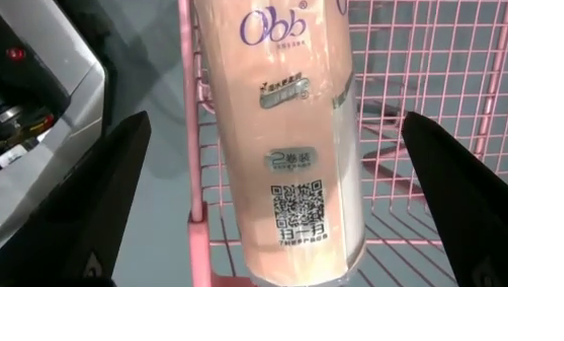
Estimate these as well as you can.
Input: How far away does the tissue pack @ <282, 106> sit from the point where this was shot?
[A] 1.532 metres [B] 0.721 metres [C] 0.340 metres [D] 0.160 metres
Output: [D]
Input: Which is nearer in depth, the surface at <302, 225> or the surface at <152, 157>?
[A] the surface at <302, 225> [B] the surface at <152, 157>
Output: [A]
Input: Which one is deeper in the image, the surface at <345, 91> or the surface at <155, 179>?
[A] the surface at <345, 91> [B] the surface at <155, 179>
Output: [B]
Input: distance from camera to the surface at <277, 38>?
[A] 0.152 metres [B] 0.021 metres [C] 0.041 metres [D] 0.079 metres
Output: [A]
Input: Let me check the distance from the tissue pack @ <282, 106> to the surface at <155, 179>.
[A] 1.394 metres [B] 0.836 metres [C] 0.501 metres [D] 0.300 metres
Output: [B]
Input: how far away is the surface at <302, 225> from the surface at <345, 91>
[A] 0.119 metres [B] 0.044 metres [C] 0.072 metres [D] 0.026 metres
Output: [C]
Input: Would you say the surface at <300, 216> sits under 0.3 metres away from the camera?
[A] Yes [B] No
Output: [A]
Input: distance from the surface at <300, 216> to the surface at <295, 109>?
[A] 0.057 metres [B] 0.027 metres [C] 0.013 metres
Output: [A]
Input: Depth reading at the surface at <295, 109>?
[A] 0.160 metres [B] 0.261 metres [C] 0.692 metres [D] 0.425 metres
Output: [A]
